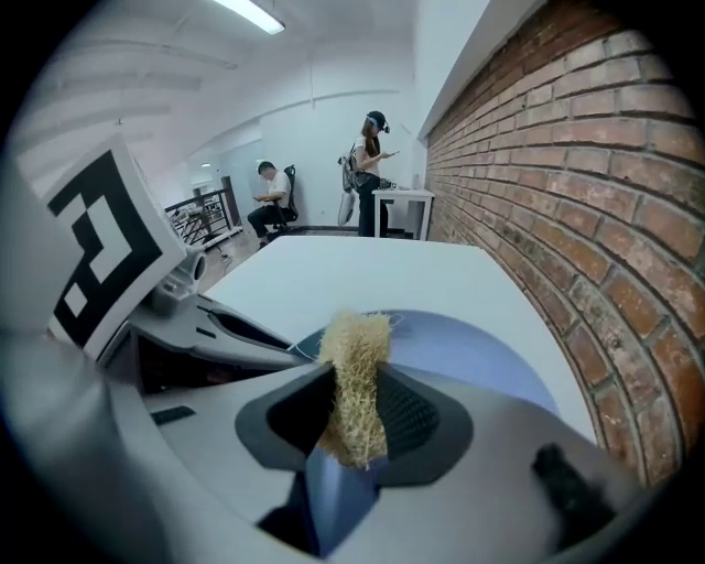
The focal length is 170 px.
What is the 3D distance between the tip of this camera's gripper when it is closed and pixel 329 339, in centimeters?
1.8

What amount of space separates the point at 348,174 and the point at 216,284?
174.2 centimetres

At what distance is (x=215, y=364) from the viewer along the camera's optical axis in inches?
2.37

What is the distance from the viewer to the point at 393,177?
2124 mm

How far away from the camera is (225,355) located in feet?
0.21

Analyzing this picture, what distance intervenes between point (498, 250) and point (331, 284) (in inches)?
22.27

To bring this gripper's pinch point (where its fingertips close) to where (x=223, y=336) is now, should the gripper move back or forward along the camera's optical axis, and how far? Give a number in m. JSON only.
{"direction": "back", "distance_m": 0.030}

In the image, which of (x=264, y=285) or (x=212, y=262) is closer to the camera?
(x=264, y=285)

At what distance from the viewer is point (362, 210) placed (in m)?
1.77

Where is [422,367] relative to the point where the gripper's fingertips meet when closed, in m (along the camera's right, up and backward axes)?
(0.071, -0.027, -0.036)

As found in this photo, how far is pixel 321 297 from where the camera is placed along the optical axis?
24.3 centimetres

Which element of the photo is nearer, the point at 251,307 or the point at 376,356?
the point at 376,356

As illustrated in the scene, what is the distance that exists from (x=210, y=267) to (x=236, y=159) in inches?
90.29

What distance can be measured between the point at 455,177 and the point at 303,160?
245.3 centimetres

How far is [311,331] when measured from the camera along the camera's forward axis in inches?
7.61

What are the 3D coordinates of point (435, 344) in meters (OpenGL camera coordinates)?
(0.083, -0.063, -0.156)

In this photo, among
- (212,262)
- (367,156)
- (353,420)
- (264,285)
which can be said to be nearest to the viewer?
(353,420)

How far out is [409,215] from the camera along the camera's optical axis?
7.758ft

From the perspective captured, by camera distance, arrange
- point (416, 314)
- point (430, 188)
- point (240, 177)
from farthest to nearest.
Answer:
point (240, 177)
point (430, 188)
point (416, 314)

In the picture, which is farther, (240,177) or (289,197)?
(240,177)

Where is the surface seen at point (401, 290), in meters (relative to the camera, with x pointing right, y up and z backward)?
(0.072, -0.011, -0.251)

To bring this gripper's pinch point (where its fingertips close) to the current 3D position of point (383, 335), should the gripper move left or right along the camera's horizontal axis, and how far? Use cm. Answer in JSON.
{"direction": "right", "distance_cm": 2.8}

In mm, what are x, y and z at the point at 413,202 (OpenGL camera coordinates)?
(840, 1168, -2180)

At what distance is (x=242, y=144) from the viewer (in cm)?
228.2

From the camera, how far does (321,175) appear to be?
7.789 ft

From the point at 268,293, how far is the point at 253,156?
370.5 centimetres

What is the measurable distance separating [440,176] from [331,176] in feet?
5.82
